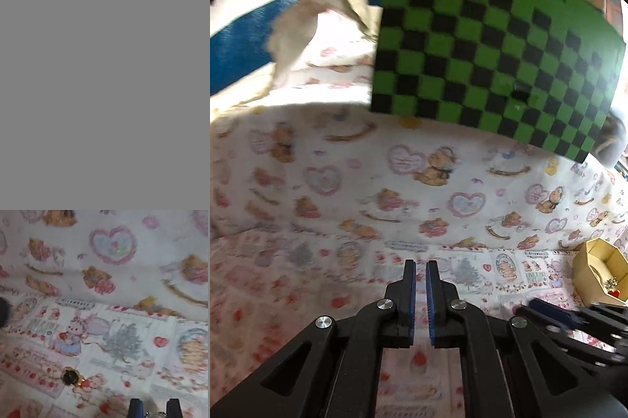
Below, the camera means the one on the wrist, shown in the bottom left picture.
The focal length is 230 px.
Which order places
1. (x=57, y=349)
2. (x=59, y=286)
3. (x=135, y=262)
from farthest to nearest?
1. (x=59, y=286)
2. (x=57, y=349)
3. (x=135, y=262)

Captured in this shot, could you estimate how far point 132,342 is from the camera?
0.172 metres

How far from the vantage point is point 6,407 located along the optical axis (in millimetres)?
156

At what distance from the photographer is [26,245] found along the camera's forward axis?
0.651 feet

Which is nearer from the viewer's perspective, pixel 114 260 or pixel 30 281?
pixel 114 260

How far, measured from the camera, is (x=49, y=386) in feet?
0.530

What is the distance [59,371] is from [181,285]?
0.109 m

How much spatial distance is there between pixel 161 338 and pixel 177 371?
0.030 m

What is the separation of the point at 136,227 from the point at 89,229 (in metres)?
0.036

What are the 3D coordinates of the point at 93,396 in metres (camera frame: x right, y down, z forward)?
(-0.008, 0.055, 0.149)

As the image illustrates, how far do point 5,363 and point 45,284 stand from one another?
0.087 meters

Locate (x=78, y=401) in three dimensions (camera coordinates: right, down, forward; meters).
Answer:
(-0.019, 0.058, 0.149)

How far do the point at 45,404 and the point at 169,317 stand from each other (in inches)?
4.55

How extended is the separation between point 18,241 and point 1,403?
0.454ft

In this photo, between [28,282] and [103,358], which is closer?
[103,358]

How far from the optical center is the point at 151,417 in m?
0.119

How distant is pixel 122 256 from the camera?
16.4 centimetres

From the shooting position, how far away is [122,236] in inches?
5.95

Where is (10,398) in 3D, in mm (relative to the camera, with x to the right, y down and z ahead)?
(-75, 61, 160)

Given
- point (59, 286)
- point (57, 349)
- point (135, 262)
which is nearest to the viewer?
point (135, 262)

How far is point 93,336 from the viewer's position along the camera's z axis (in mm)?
186

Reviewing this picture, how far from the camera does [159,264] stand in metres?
0.154
